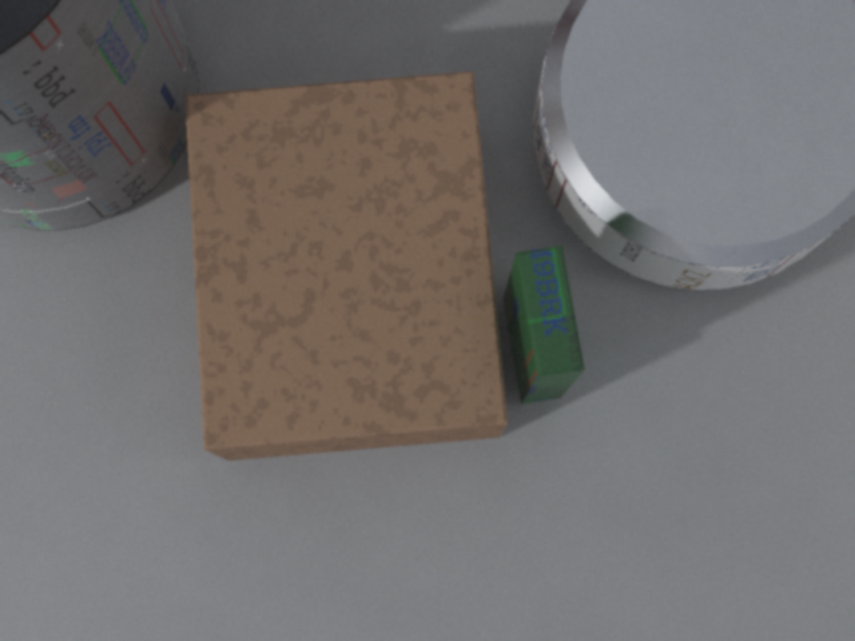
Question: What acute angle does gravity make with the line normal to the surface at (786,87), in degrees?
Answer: 0°.

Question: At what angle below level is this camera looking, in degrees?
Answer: 80°.

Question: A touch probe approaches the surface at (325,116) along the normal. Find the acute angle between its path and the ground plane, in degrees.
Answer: 90°.

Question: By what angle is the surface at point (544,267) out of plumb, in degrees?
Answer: 90°.

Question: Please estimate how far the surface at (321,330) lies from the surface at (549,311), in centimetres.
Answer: 5cm.

